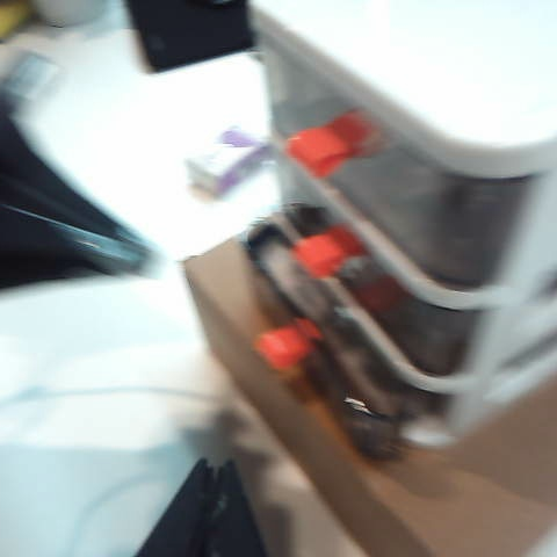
1. how far left or right do the fingers have to go to be in line with the brown cardboard box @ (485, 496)
No need to be exact.
Right by 10 centimeters
2. how much further forward from the jaw tips to the brown cardboard box
No need to be exact.
8 centimeters
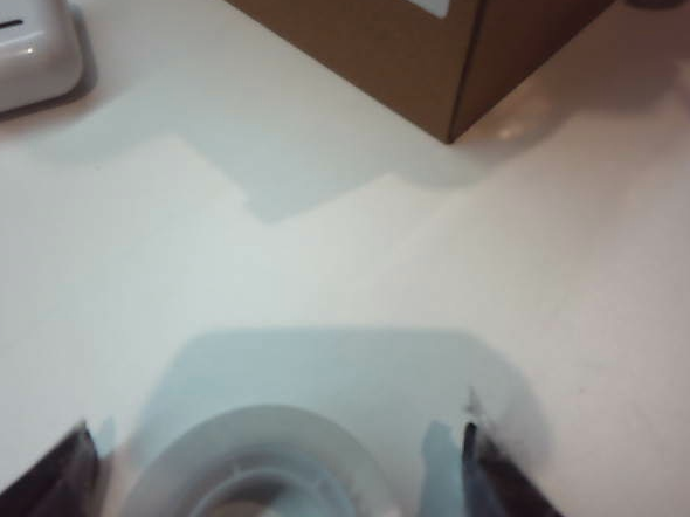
3. how far left or right do the fingers have to go to be in line with the white oblong gadget @ (12, 54)
No need to be exact.
Left by 8 centimeters
4. how much further forward from the jaw tips to the white oblong gadget @ (12, 54)
No need to be exact.
8 centimeters
